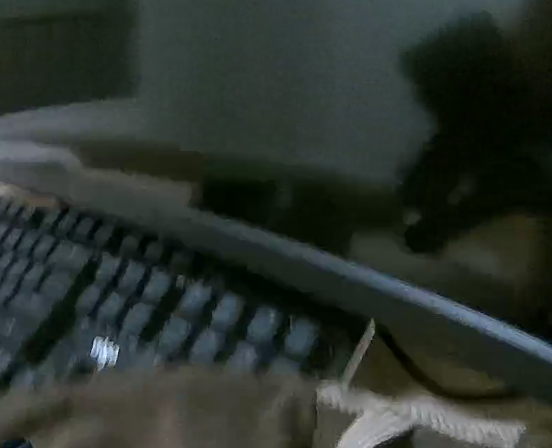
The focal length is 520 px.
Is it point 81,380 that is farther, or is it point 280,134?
point 81,380

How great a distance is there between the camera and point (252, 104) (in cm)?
18.9

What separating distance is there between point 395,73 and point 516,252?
65mm

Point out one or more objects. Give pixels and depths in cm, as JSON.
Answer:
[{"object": "keyboard", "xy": [111, 303], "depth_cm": 25.9}]

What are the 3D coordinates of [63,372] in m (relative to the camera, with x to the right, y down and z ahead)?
(-0.104, 0.072, 0.233)

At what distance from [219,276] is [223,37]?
123 millimetres

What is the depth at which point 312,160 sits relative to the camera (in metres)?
0.185

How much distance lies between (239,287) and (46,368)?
0.352 feet

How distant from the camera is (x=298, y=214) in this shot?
0.648ft

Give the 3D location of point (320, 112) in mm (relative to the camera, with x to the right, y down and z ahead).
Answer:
(16, -38, 175)

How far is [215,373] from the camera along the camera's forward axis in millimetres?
217

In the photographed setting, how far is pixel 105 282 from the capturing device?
0.892 feet

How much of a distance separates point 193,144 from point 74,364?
0.404 ft

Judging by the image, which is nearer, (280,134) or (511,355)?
(511,355)

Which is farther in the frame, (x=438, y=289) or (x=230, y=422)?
(x=230, y=422)

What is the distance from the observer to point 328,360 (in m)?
0.225

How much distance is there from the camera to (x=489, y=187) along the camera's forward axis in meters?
0.149

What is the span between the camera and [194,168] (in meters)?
0.219
